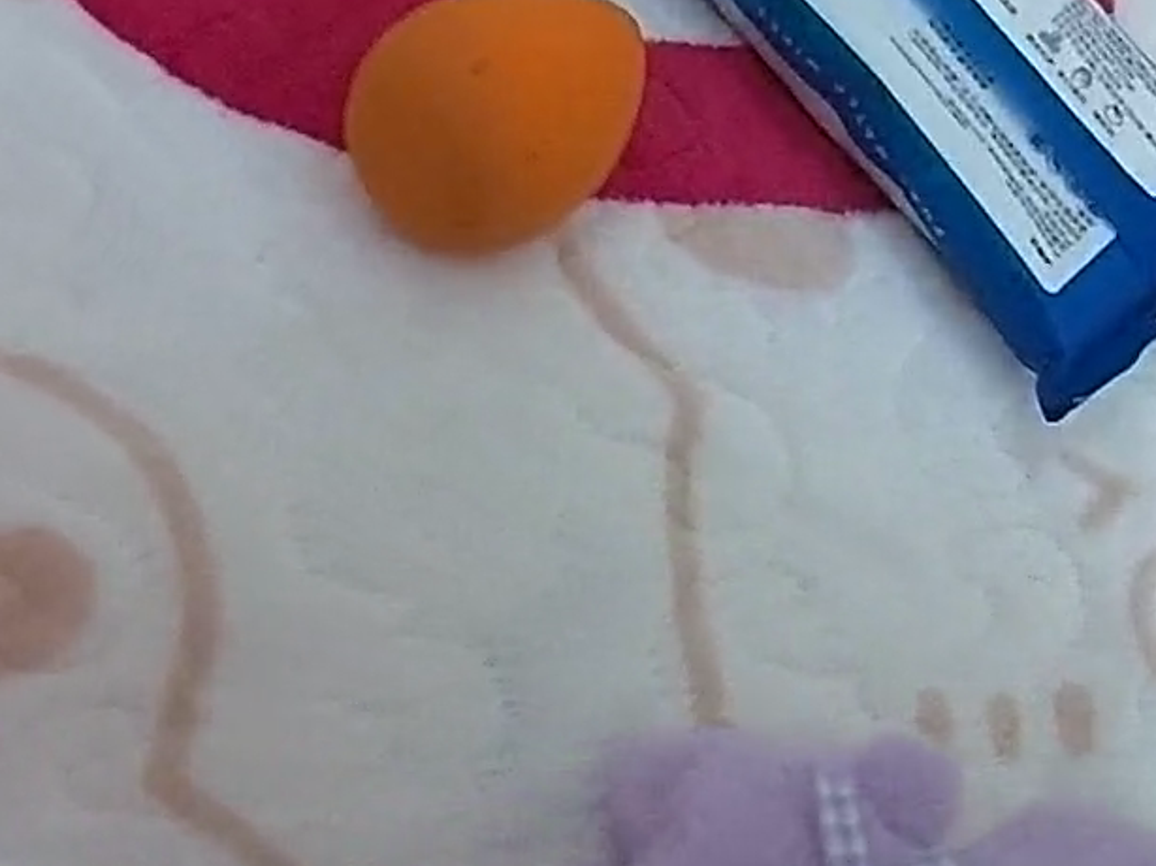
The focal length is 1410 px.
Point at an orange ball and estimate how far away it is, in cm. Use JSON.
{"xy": [499, 100], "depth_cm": 19.2}
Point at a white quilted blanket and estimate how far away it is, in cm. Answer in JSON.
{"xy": [93, 560], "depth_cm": 19.2}
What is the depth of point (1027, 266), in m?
0.221
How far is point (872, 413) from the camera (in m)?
0.227
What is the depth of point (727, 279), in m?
0.227
